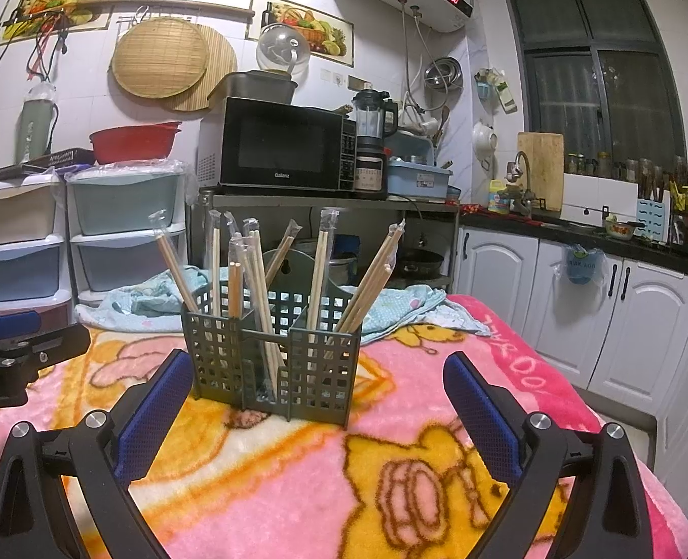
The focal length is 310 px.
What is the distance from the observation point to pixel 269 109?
2.532ft

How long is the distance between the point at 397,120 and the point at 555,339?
3.699ft

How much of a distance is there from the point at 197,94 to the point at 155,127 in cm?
39.7

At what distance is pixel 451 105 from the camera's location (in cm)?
159.5

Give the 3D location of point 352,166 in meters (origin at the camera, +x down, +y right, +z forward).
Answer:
(-0.383, 0.033, 1.018)

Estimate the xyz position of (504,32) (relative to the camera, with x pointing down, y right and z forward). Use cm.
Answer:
(-164.2, 114.5, 139.6)

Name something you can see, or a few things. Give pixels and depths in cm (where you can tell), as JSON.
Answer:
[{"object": "holder", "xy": [280, 356], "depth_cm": 28.3}, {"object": "dark counter", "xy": [599, 238]}]

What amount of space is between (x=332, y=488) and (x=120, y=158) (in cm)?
85.3

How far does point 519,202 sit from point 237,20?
66.16 inches

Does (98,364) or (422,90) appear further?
(422,90)

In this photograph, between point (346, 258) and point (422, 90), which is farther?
point (422, 90)

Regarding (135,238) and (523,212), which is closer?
(135,238)

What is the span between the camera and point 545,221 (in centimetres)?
146.4

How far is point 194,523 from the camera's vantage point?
0.500 ft

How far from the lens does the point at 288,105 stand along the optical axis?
80.0 cm

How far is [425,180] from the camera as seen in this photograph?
1313mm

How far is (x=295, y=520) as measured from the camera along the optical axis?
0.174 meters

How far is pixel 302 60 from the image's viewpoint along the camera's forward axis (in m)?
1.055
